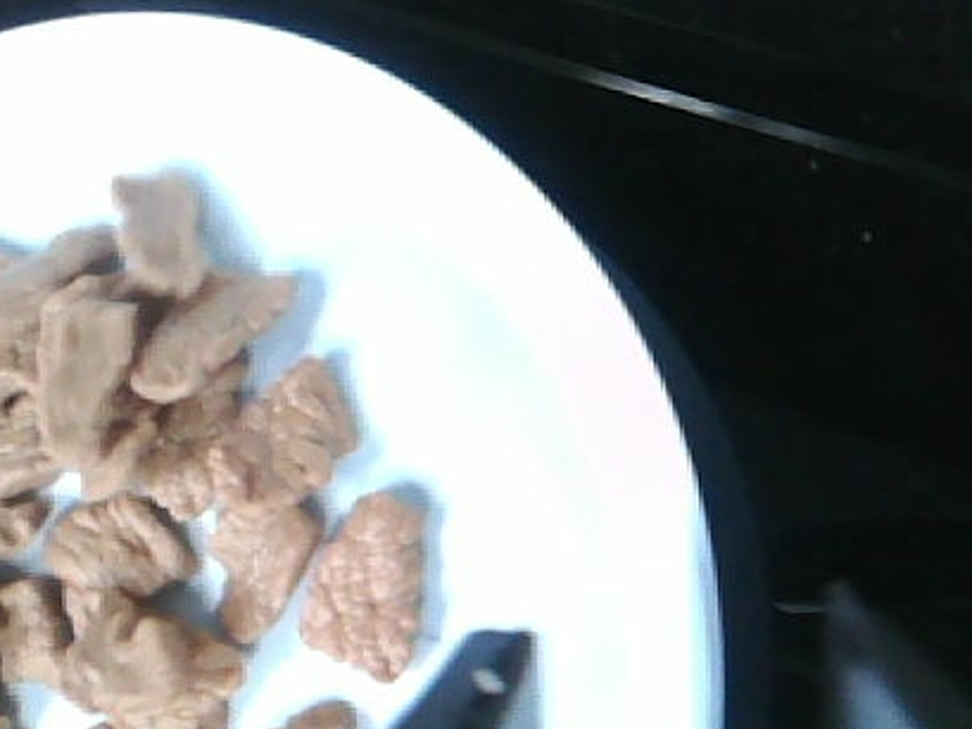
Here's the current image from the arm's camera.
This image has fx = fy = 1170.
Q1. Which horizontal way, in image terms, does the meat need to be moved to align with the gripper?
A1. right

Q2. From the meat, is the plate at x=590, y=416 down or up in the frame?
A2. up

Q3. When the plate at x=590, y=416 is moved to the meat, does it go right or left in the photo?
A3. left

